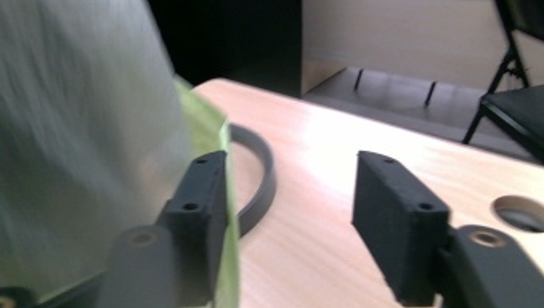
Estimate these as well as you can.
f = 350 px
### distance camera the surface at x=398, y=63
A. 107 centimeters B. 155 centimeters C. 75 centimeters
B. 155 centimeters

### distance camera the surface at x=527, y=95
A. 238 centimeters B. 97 centimeters C. 152 centimeters D. 62 centimeters
B. 97 centimeters

### distance camera the surface at x=310, y=159
A. 44 centimeters B. 95 centimeters C. 10 centimeters D. 21 centimeters
A. 44 centimeters

### distance camera the surface at x=296, y=63
A. 153 centimeters B. 243 centimeters
A. 153 centimeters

### distance camera the surface at x=268, y=183
A. 83 centimeters B. 38 centimeters
B. 38 centimeters

### distance camera the surface at x=392, y=84
A. 45 centimeters B. 203 centimeters C. 96 centimeters
B. 203 centimeters

### What distance is the surface at x=406, y=291 from the camera at?
A. 13 centimeters B. 8 centimeters
B. 8 centimeters

### What's the straight distance from the surface at x=406, y=291 over to the surface at x=296, y=63?
A. 31 centimeters B. 53 centimeters C. 151 centimeters D. 89 centimeters
C. 151 centimeters

